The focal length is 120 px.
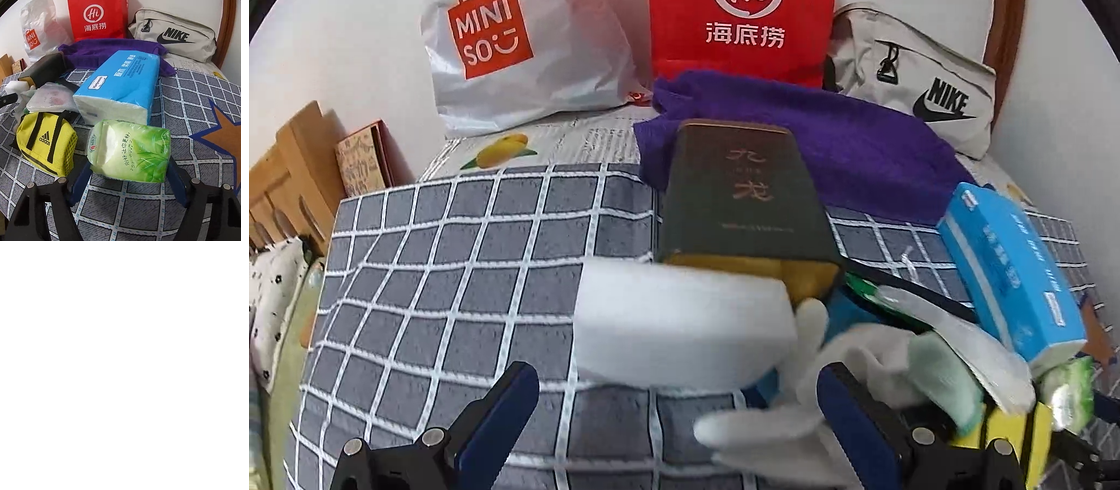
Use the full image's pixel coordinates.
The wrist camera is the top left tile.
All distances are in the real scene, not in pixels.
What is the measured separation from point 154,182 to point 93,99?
0.10 metres

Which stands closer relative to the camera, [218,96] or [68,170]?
[68,170]

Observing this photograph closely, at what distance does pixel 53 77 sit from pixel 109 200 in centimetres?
28.7

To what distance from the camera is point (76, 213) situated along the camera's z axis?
9.0 centimetres

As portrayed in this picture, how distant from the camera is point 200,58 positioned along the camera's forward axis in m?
0.33

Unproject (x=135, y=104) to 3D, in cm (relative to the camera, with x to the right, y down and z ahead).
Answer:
(1.5, -1.6, 11.1)

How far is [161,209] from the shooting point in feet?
0.27

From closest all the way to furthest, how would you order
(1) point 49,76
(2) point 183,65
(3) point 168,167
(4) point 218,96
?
(3) point 168,167 → (4) point 218,96 → (1) point 49,76 → (2) point 183,65

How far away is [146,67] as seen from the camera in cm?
15.1

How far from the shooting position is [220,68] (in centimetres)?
42.6

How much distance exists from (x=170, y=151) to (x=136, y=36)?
44.6 cm

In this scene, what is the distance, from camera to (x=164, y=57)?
0.32 metres

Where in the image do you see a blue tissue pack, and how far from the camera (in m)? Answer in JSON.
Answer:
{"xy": [120, 85], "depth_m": 0.124}

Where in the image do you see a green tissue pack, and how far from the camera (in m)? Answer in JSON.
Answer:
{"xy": [130, 151], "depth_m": 0.095}

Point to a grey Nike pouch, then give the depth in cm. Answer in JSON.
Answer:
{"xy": [174, 35], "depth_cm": 30.1}

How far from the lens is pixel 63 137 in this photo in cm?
12.1

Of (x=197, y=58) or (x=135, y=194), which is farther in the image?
(x=197, y=58)

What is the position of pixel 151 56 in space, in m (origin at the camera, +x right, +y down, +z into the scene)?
(0.054, -0.116, 0.182)

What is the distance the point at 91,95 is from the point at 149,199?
0.12 meters

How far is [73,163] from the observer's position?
126 millimetres
